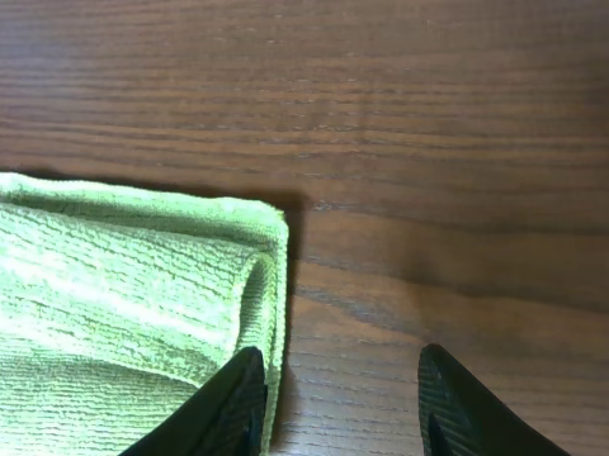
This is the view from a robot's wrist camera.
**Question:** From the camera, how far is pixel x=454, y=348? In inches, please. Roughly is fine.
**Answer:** Depth: 6 in.

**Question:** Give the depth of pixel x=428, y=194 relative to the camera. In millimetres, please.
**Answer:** Depth: 169 mm.

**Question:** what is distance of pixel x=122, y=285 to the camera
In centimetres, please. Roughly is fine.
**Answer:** Roughly 17 cm.

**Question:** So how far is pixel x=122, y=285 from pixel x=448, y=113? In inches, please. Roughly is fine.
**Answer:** Around 6 in, point to point.

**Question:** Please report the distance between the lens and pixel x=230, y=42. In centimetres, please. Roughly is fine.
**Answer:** Roughly 21 cm from the viewpoint.

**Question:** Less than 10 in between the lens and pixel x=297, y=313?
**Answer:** Yes.

